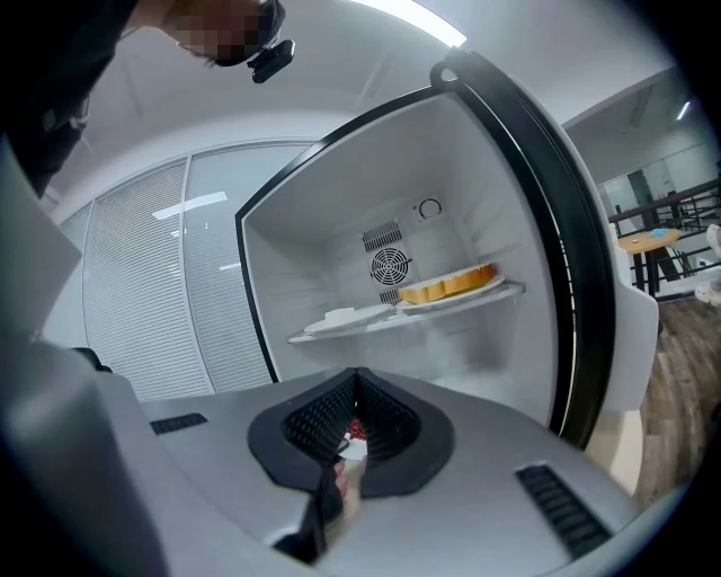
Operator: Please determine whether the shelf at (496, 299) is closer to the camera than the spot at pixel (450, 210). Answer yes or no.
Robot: yes
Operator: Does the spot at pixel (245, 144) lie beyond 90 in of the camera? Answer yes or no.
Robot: no
